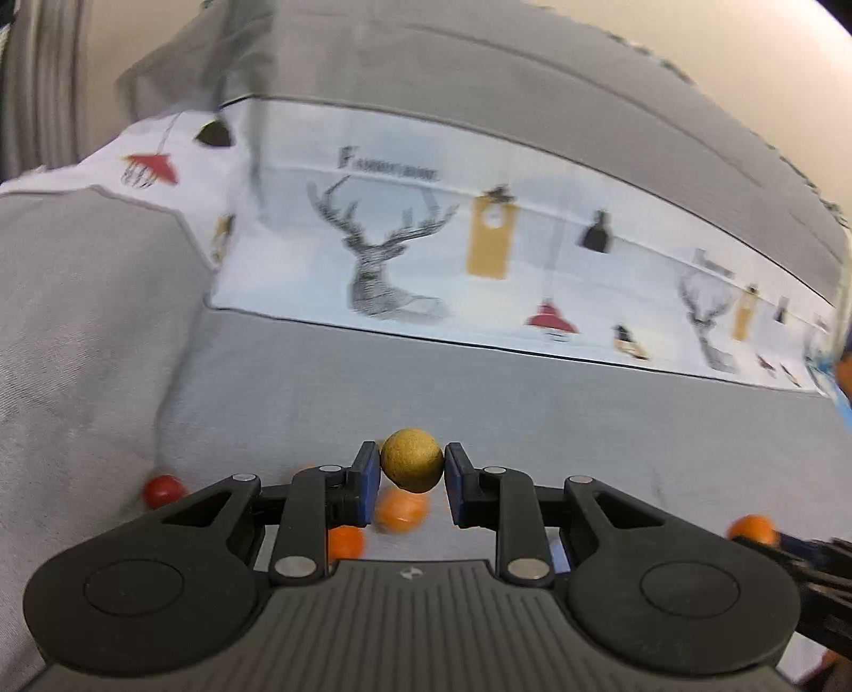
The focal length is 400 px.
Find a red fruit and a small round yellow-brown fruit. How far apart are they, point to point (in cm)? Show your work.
Red fruit: at (161, 491), depth ≈ 23.2 cm
Small round yellow-brown fruit: at (412, 460), depth ≈ 13.8 cm
Difference across the image ≈ 19.5 cm
Depth difference = 23.2 − 13.8 = 9.4 cm
Total distance = √(difference across the image² + depth difference²) = √(19.5² + 9.4²) = 21.6 cm
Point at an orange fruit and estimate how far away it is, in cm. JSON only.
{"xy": [400, 510], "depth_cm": 27.6}
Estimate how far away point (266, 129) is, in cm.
42.4
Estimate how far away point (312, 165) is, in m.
0.458
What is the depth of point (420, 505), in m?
0.286
